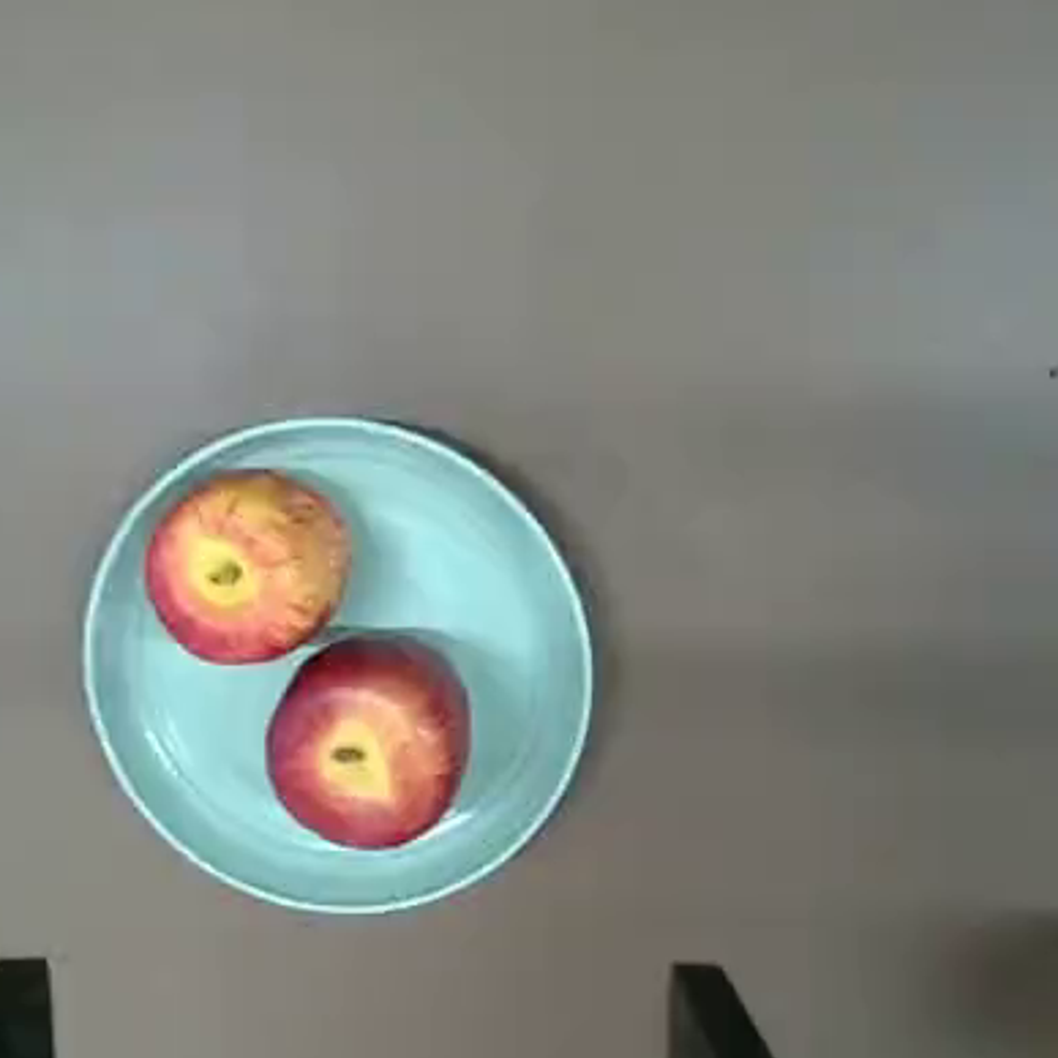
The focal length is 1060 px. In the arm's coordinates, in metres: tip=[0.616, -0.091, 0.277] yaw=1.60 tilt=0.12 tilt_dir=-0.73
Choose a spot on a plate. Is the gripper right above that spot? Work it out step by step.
Plate: at (456, 568)
Spot straight below the gripper: (471, 619)
Error right in the picture ≈ -0.006 m
Error up in the picture ≈ 0.020 m
Picture right, in the arm's axes = (cos(yaw), sin(yaw)) = (cos(1.60), sin(1.60)) = (-0.029, 1.000)
Picture up, in the arm's axes = (-sin(yaw), cos(yaw)) = (-1.000, -0.029)
Move = error right · picture right + error up · picture up = -0.006 · (-0.029, 1.000) + 0.020 · (-1.000, -0.029) = (-0.020, -0.007) m
Goal = tip + move = (0.616, -0.091) + (-0.020, -0.007) = (0.596, -0.098) m
Distance to move = √((-0.020)² + (-0.007)²) = 0.021 m
Lined up (within 0.02 m)? 0.021 ≥ 0.02, so no
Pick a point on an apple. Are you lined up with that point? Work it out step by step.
Apple: at (372, 723)
Spot straight below the gripper: (471, 619)
Error right in the picture ≈ -0.031 m
Error up in the picture ≈ -0.025 m
Picture right, in the arm's axes = (cos(yaw), sin(yaw)) = (cos(1.60), sin(1.60)) = (-0.029, 1.000)
Picture up, in the arm's axes = (-sin(yaw), cos(yaw)) = (-1.000, -0.029)
Move = error right · picture right + error up · picture up = -0.031 · (-0.029, 1.000) + (-0.025) · (-1.000, -0.029) = (0.026, -0.030) m
Goal = tip + move = (0.616, -0.091) + (0.026, -0.030) = (0.642, -0.121) m
Distance to move = √(0.026² + (-0.030)²) = 0.040 m
Lined up (within 0.02 m)? 0.040 ≥ 0.02, so no
